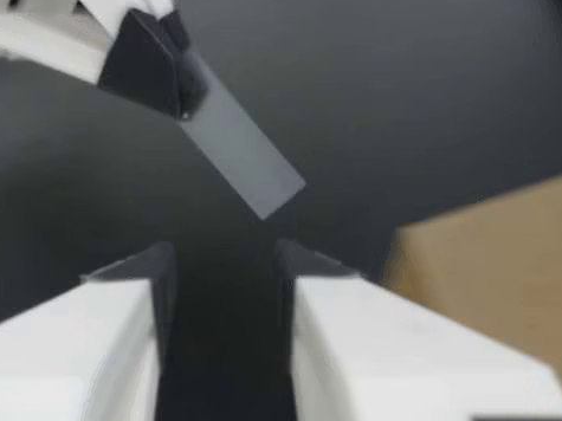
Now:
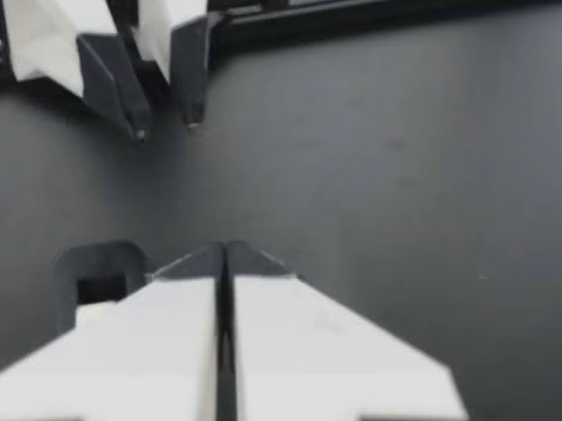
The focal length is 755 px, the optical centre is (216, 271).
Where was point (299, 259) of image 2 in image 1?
[78, 147]
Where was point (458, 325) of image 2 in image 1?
[241, 205]
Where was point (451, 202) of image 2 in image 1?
[238, 57]
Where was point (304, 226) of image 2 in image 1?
[82, 106]
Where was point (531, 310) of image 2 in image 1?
[316, 178]
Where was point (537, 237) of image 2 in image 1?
[327, 89]
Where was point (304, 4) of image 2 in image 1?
out of view
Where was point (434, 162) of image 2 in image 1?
[222, 7]
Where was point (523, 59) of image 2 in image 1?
out of view
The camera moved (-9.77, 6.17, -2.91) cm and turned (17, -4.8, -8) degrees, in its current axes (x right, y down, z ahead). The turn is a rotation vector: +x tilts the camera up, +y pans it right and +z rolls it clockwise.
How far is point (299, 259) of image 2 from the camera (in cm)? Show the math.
Same point in image 1: (78, 147)
Lens distortion: small
With the camera's turn undone = (78, 147) rotated by (-17, 4.8, 8) degrees = (146, 359)
Parallax in x = 146 − 299 = -153 px
Pixels from centre = 146 − 216 = -70 px
Depth = (focal length × move right − pixels from centre × move ahead) / parallax = (755 × (-9.77) − (-70) × (-2.91)) / (-153) = (-7376.35 − 203.7) / (-153) = -7580.05 / (-153) = 49.5 cm
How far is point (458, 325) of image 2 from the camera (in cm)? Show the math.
Same point in image 1: (241, 205)
Lens distortion: small
With the camera's turn undone = (241, 205) rotated by (-17, 4.8, 8) degrees = (299, 440)
Parallax in x = 299 − 458 = -159 px
Pixels from centre = 299 − 216 = 83 px
Depth = (focal length × move right − pixels from centre × move ahead) / parallax = (755 × (-9.77) − 83 × (-2.91)) / (-159) = (-7376.35 − (-241.53)) / (-159) = -7134.82 / (-159) = 44.9 cm
